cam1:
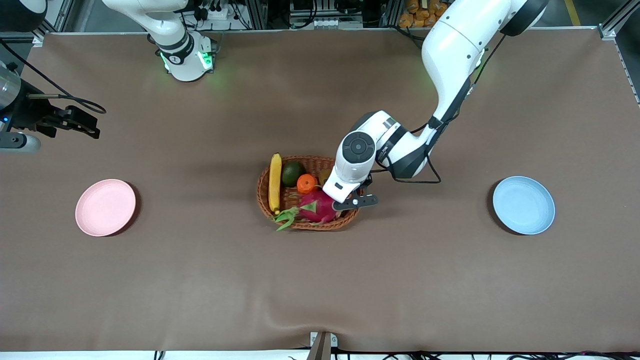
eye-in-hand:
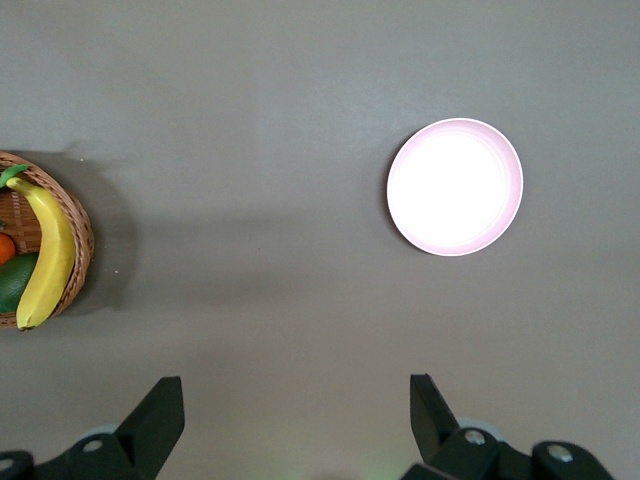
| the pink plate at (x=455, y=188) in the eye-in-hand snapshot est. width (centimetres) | 20.2 |
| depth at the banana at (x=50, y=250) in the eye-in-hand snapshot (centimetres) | 51.4 |
